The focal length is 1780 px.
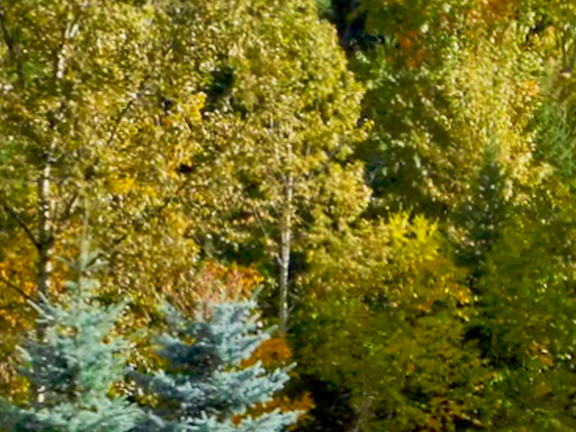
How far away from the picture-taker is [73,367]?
2203 cm

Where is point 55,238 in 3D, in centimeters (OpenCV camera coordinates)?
(-365, 37, 2880)

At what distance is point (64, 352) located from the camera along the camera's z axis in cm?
2211

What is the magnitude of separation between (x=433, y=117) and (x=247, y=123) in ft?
56.3

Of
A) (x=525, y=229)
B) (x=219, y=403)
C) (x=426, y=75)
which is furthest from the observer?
(x=426, y=75)

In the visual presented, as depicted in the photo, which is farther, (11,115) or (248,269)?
(248,269)

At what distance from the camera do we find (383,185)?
49.0 meters

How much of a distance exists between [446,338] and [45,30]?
41.2 ft

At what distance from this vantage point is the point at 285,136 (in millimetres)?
37839

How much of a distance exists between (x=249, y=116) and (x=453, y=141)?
513 inches

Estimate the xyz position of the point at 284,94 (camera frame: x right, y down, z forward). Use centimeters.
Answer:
(-7, -263, 3886)

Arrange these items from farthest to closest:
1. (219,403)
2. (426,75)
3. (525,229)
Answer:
1. (426,75)
2. (525,229)
3. (219,403)

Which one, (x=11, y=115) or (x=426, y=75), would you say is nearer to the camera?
(x=11, y=115)

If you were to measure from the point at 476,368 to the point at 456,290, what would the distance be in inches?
67.6

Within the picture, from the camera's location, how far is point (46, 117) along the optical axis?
28324mm

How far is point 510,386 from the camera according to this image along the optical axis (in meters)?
38.0

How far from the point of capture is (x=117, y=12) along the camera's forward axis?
28.2 meters

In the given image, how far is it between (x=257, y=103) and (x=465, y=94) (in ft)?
36.0

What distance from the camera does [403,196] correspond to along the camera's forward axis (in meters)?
46.5

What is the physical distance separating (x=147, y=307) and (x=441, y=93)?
19.0 metres

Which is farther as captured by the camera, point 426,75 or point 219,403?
point 426,75

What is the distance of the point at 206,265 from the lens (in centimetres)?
3633

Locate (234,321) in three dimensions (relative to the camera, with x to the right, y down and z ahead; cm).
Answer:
(-85, 168, 2873)
